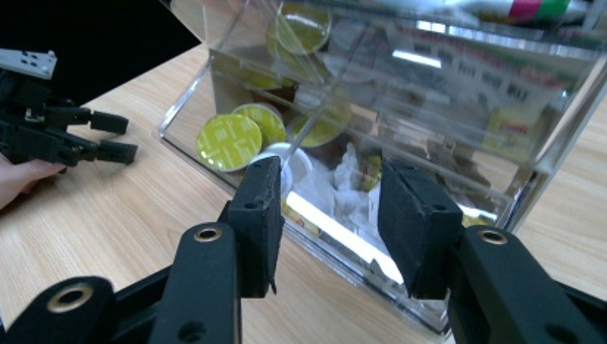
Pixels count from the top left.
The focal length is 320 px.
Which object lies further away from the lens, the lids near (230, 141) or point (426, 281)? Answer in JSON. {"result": "lids near (230, 141)"}
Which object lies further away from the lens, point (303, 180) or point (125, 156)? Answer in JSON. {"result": "point (125, 156)"}
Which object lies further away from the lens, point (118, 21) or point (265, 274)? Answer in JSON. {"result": "point (118, 21)"}
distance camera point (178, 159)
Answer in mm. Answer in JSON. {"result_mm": 384}
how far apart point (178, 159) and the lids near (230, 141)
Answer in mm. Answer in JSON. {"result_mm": 158}
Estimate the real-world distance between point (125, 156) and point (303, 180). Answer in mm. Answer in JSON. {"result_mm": 248}
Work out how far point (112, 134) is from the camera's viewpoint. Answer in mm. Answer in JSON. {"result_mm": 433}
